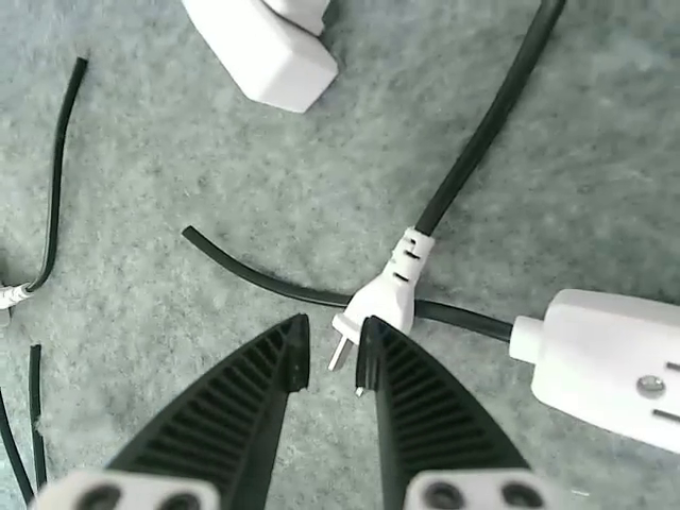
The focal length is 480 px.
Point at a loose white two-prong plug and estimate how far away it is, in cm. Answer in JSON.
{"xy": [385, 296], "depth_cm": 14.5}
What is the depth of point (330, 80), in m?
0.152
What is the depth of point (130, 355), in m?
0.230
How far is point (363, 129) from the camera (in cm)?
15.4
